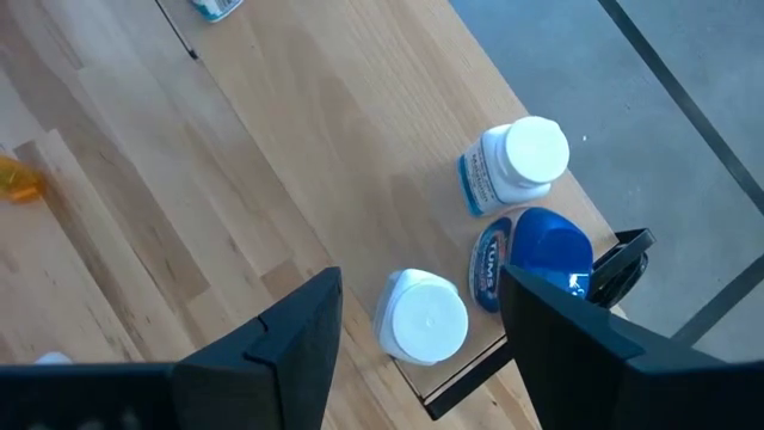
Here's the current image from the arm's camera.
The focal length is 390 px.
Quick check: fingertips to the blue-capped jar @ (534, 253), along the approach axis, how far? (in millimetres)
86 millimetres

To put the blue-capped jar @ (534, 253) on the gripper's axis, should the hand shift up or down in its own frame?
Down

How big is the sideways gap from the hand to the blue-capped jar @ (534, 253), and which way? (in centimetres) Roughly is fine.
Right: 7 centimetres

